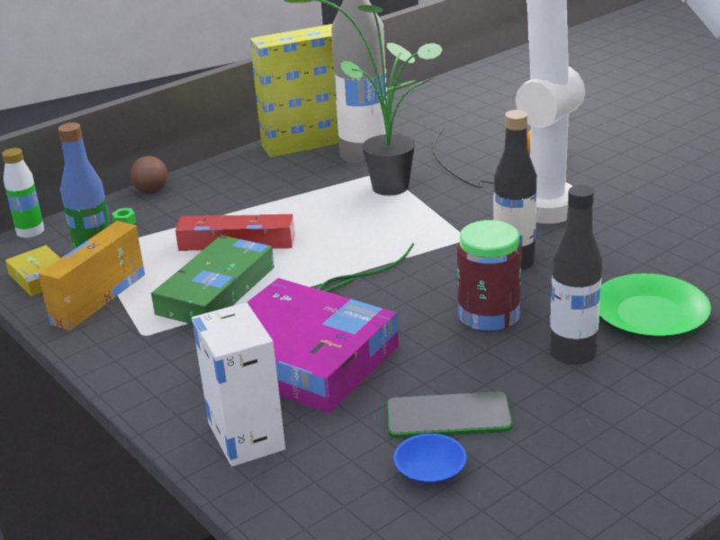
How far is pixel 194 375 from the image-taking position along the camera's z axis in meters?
1.442

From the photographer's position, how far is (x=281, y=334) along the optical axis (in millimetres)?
1417

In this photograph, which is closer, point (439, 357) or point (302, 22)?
point (439, 357)

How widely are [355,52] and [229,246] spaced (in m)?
0.426

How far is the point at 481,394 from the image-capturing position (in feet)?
4.465

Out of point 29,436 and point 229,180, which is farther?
point 29,436

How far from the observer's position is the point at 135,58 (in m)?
4.932

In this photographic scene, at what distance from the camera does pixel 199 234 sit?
1.708 metres

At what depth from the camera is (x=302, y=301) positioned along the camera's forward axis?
1.482 meters

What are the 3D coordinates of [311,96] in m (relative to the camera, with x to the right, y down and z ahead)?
(-0.085, -0.305, 1.974)

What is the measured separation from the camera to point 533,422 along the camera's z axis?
1.323 m

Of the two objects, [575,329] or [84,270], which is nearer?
[575,329]

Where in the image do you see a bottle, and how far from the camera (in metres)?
[22, 194], 1.756 metres

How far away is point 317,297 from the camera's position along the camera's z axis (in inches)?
58.59

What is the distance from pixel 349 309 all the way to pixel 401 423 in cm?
19.9

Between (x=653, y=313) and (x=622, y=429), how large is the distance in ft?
0.820

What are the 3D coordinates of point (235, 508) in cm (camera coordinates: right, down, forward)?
(-13.6, 26.1, 122.4)

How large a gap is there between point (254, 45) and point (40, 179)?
431 mm
